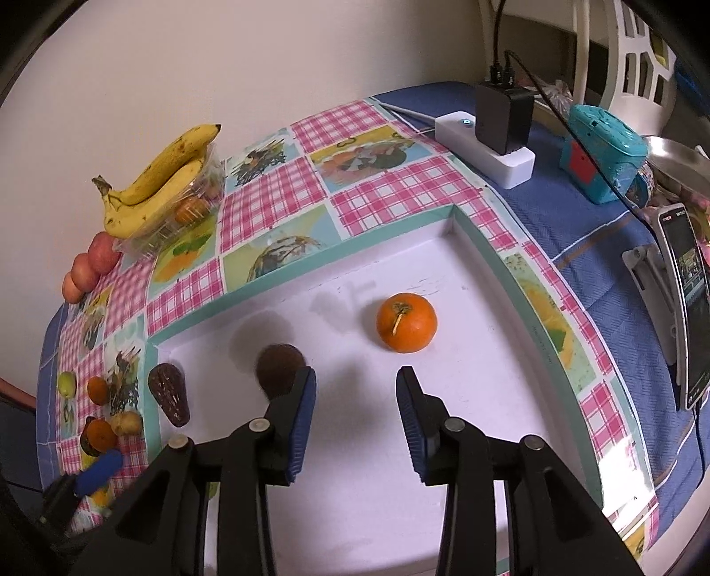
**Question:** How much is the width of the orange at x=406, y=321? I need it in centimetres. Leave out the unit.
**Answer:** 3.8

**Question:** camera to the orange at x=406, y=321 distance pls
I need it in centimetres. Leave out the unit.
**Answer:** 15.0

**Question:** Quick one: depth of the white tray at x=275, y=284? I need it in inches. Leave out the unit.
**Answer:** 7.9

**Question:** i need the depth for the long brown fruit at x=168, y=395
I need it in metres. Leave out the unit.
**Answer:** 0.177

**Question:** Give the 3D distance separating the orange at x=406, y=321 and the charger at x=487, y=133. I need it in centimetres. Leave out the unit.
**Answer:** 20.1

